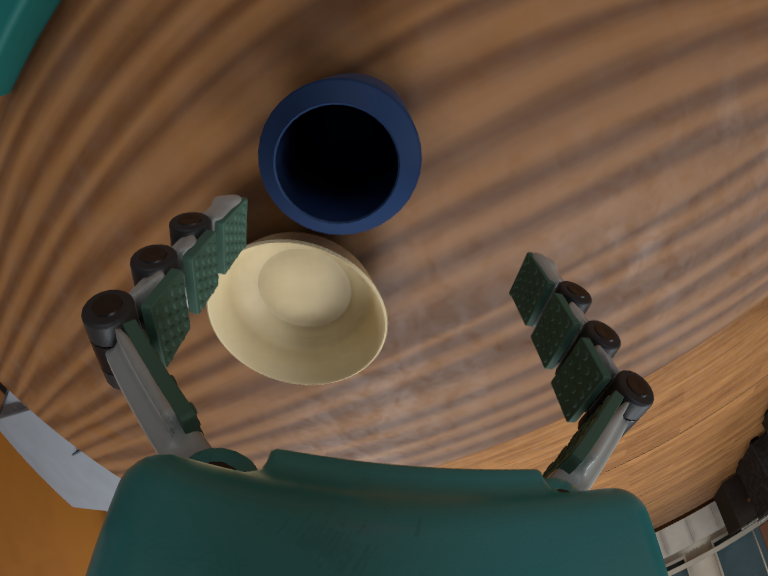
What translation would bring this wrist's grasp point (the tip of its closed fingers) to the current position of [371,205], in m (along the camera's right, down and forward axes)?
(-0.009, -0.031, 0.061)

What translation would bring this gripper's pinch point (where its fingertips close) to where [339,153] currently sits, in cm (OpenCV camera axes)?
(-3.2, -7.6, 9.4)

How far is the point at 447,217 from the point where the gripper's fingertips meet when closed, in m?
0.139

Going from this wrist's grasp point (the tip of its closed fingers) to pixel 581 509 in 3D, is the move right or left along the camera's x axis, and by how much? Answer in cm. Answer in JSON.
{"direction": "right", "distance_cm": 2.7}

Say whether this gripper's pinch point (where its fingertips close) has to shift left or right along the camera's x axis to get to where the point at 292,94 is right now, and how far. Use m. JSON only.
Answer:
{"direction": "left", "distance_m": 0.043}

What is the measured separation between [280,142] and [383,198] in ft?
0.223

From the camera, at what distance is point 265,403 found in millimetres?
406

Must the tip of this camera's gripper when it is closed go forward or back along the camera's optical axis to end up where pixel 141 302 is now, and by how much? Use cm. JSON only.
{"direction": "back", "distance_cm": 6.6}

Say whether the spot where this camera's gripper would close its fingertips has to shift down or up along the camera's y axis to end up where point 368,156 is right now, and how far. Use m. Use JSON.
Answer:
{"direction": "up", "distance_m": 0.073}

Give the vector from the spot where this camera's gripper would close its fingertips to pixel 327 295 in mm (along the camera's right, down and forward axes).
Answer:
(-49, 23, 159)

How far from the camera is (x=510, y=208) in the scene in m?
0.269

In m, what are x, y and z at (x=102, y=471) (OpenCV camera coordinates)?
(-1.444, 0.942, 1.347)

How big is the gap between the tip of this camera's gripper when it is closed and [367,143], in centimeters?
12.2

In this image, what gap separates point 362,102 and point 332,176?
0.360ft

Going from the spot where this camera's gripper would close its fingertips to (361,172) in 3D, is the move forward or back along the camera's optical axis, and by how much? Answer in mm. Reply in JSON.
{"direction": "forward", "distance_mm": 102}

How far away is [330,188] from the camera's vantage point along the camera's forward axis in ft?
0.777

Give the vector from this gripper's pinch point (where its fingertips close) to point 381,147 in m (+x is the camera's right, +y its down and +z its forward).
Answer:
(-0.003, -0.079, 0.091)

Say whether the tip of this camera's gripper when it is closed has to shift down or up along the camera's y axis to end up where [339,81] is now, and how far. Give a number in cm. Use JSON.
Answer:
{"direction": "up", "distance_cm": 7.4}

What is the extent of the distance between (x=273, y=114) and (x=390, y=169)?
108 mm

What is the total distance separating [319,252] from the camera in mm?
284
